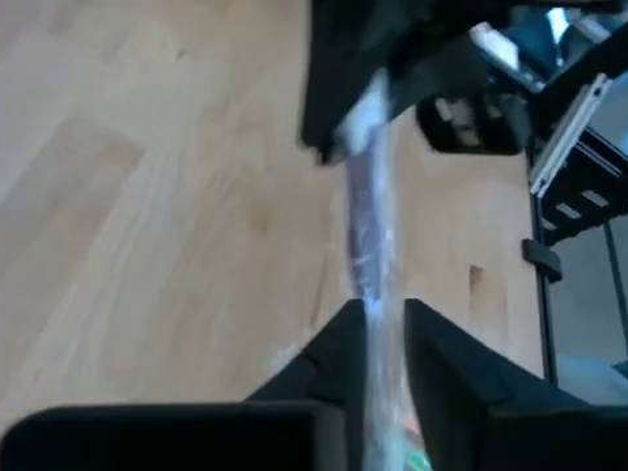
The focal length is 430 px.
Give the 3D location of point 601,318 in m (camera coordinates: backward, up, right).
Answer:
(-1.769, -0.367, 1.268)

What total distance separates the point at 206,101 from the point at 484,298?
286mm

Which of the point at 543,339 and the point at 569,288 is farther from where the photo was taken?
the point at 569,288

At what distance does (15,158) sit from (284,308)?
176mm

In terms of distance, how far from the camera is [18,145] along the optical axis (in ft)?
0.82

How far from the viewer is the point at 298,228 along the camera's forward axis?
1.024ft

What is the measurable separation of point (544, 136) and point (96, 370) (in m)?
0.54

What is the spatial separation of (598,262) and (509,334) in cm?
200.6

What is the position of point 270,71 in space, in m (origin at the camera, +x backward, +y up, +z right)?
(-0.366, 0.140, -0.037)

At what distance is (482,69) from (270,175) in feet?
0.60

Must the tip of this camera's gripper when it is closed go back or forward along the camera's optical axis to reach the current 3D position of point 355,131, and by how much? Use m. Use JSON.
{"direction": "forward", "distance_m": 0.035}

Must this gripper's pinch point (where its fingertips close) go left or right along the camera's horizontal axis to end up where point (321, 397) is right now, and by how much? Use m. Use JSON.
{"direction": "left", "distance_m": 0.017}

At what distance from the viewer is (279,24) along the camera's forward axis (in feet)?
1.30

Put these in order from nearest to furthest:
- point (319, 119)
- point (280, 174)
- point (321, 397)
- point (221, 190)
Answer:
point (321, 397) → point (319, 119) → point (221, 190) → point (280, 174)

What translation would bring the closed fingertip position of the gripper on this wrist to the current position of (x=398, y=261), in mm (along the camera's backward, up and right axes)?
(-235, -1, 51)

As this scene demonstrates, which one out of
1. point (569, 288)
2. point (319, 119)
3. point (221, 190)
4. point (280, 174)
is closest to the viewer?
point (319, 119)

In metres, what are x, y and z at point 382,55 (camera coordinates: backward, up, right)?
(-0.149, 0.064, 0.024)

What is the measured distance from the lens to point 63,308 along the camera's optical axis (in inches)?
8.91

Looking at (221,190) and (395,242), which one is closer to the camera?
(221,190)

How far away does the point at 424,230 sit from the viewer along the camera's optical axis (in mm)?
371

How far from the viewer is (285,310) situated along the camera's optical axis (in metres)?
0.28

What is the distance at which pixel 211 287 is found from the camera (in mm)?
265

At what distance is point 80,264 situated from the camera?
238 mm

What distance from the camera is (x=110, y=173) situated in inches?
10.52

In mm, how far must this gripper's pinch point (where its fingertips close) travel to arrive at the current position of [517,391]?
51

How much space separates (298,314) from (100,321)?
0.381 feet

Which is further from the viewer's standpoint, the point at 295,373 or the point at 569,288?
the point at 569,288
